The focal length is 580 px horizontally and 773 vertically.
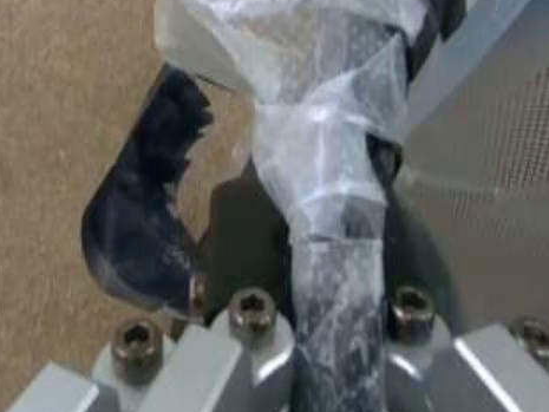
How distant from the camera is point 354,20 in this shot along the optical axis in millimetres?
112

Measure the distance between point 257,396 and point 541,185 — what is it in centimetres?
18.6

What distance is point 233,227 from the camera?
0.12m

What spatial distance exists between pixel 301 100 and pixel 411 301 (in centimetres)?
3.5

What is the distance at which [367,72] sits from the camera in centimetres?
11.2

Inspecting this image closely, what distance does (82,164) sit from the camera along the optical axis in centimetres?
41.9

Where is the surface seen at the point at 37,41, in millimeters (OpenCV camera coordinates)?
(-185, -96, 434)

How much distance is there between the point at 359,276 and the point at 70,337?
33.0 centimetres

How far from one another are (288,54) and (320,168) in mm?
20

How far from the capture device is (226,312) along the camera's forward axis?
10.2 centimetres

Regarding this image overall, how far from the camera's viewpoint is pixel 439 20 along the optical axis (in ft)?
0.38

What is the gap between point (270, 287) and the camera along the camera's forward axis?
10.8 cm

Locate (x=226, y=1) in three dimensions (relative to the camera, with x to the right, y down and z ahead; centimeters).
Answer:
(-1.0, -3.2, 12.0)

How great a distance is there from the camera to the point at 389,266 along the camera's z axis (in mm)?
111

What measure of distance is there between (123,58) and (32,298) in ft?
0.51

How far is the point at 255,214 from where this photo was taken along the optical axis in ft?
0.39

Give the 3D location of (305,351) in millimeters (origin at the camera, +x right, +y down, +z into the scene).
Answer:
(5, 19, 102)
